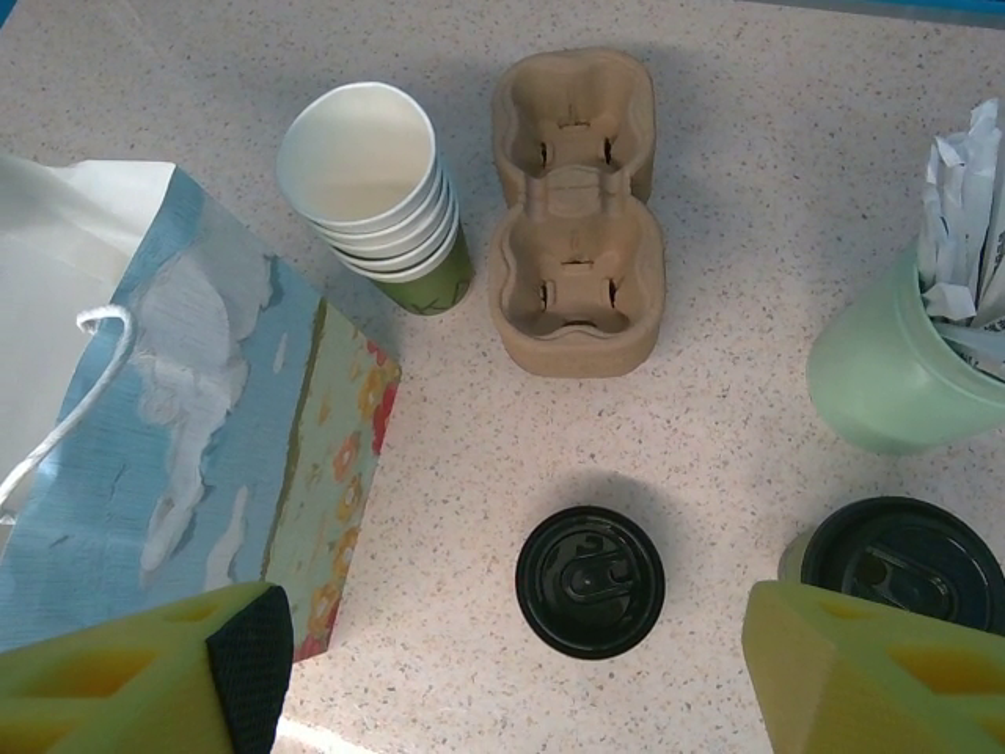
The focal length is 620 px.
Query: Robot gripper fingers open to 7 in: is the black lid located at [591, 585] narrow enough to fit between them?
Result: Yes
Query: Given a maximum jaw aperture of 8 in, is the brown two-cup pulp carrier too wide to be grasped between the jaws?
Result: No
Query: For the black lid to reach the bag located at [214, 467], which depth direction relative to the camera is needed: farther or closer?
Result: Closer
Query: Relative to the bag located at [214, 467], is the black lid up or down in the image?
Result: Down
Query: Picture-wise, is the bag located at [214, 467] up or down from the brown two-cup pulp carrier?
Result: Down
